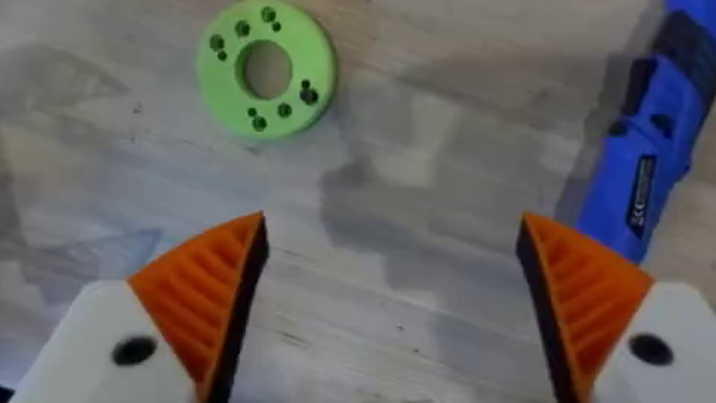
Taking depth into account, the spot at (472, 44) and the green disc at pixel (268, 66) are 5.3 inches apart.
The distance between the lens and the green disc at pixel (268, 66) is 14.5 inches.
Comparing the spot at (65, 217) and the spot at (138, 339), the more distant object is the spot at (65, 217).
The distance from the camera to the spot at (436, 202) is 15.1 inches.
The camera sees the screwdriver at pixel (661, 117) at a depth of 13.1 inches.
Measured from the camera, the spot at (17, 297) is 16.7 inches away.
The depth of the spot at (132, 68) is 14.9 inches.
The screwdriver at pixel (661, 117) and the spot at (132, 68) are 13.6 inches apart.
